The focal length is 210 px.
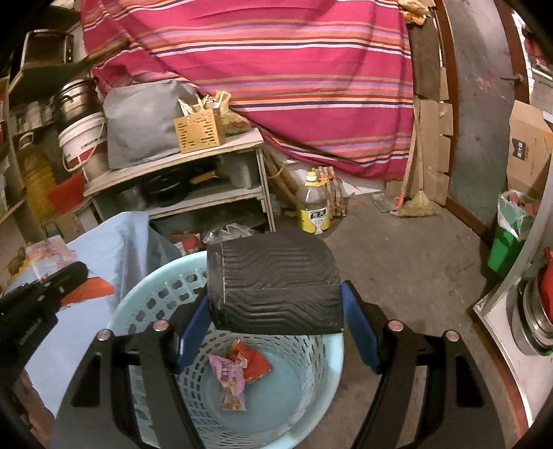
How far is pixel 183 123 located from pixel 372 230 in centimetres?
100.6

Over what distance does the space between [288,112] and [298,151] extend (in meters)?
0.224

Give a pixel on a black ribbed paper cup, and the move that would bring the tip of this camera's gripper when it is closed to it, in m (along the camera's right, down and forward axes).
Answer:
[277,283], offset (-0.001, -0.007, -0.023)

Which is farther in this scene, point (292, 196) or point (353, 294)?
point (292, 196)

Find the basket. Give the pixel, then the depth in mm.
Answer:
(156, 304), 232 mm

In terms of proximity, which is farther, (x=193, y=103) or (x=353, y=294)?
(x=193, y=103)

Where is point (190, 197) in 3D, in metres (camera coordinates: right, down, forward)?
(-0.353, -0.118, 0.806)

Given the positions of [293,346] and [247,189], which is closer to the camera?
[293,346]

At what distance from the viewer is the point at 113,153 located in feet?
2.409

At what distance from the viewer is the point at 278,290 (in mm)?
105

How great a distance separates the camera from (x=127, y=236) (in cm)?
37.5

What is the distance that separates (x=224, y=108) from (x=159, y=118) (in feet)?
0.805

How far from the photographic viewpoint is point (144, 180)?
784 millimetres

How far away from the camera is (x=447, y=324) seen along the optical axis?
543 millimetres

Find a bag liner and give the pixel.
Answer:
(512, 228)

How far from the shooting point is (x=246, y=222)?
0.997 metres

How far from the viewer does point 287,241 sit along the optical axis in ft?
0.412

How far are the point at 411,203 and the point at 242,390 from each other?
50.42 inches

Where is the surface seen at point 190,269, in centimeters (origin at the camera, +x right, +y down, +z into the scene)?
(-11.4, 5.7, 25.8)

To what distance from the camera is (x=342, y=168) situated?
1134mm
